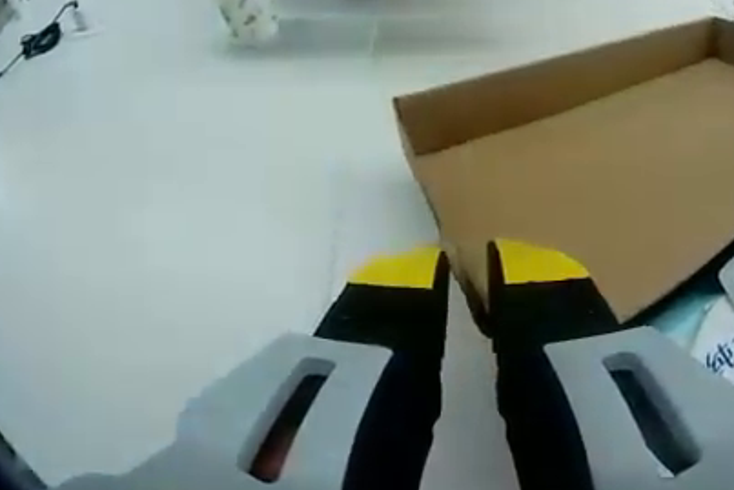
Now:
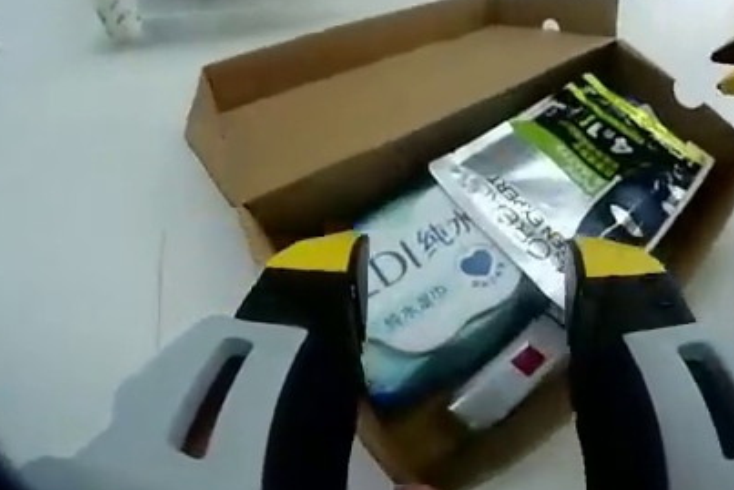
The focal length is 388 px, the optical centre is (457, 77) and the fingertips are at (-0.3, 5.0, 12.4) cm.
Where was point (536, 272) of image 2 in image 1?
out of view
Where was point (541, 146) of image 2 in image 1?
out of view
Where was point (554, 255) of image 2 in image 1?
out of view
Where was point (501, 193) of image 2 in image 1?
out of view
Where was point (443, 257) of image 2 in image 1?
[727, 379]
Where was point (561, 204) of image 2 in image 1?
out of view
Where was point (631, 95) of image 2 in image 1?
out of view
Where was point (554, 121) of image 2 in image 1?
out of view
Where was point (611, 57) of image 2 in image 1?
out of view
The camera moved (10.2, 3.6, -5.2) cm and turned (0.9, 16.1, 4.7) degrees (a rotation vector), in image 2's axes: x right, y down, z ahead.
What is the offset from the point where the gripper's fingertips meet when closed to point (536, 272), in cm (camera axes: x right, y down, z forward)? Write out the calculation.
In image 1: out of view, so can't triangulate
Depth by eye ≈ 16.8 cm
Right of the camera ≈ 3.8 cm
Down from the camera ≈ 9.5 cm
From the fingertips = (right, down, depth) − fingertips = (3.8, 9.5, 16.8) − (-0.3, 5.0, 12.4) = (4.1, 4.5, 4.4) cm
Between the fingers? no
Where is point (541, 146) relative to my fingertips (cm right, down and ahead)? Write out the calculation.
In image 1: out of view, so can't triangulate
Depth by eye ≈ 23.1 cm
Right of the camera ≈ 5.2 cm
Down from the camera ≈ 4.2 cm
From the fingertips = (right, down, depth) − fingertips = (5.2, 4.2, 23.1) − (-0.3, 5.0, 12.4) = (5.5, -0.8, 10.7) cm
Between the fingers? no
